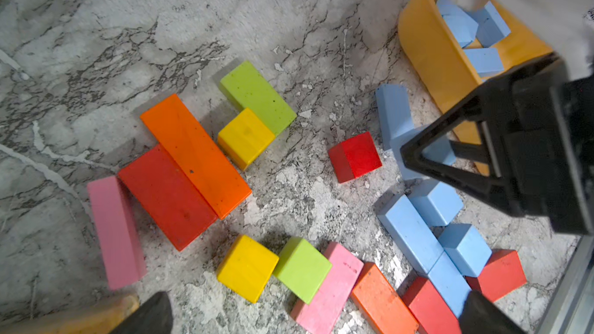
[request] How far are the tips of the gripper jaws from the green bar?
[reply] approximately 161 mm
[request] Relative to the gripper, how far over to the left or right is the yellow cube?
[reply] left: 45 mm
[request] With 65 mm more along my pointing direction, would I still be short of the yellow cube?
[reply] yes
